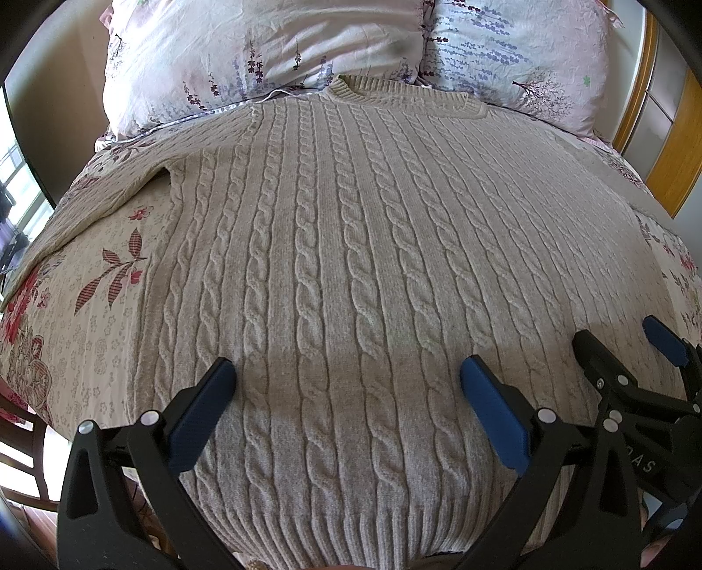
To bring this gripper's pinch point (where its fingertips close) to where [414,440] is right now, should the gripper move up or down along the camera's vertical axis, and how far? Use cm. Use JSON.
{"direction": "down", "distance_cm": 2.6}

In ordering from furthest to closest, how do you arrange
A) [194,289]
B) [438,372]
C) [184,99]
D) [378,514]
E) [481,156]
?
[184,99]
[481,156]
[194,289]
[438,372]
[378,514]

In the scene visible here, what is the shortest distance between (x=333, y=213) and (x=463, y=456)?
5.66 inches

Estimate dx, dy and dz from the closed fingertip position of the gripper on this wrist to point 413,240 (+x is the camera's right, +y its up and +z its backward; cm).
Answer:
(3.6, 6.0, -1.5)

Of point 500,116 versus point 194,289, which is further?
point 500,116

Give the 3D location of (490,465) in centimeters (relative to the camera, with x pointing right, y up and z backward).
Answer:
(5.8, -7.4, -8.2)

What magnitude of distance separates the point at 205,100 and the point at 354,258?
1.159 ft

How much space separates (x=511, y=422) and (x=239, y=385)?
105 millimetres

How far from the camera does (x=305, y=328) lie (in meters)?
0.118

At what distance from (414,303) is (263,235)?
9.1cm

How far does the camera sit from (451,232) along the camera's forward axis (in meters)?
0.150

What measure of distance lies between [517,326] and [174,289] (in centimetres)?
18.3

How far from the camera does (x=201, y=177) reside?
0.182 meters

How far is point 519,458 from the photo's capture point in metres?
0.053

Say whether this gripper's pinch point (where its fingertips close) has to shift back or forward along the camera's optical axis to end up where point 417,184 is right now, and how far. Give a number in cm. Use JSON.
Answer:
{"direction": "forward", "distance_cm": 4.7}

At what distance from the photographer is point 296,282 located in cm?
13.1

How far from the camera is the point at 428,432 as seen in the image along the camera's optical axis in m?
0.093

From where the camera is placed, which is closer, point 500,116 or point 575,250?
point 575,250

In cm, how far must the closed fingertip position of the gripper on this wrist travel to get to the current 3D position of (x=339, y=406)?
3.3

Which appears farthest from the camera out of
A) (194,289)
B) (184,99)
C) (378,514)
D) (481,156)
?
(184,99)

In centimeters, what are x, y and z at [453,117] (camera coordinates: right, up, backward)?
(12.7, 20.5, -26.3)

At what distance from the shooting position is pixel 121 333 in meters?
0.119

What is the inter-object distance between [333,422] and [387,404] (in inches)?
0.89

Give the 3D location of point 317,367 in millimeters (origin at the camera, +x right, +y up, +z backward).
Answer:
(-13, -34, -108)

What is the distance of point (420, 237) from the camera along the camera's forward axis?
14.7cm

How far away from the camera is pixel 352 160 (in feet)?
0.638

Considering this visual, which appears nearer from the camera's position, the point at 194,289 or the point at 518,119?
the point at 194,289
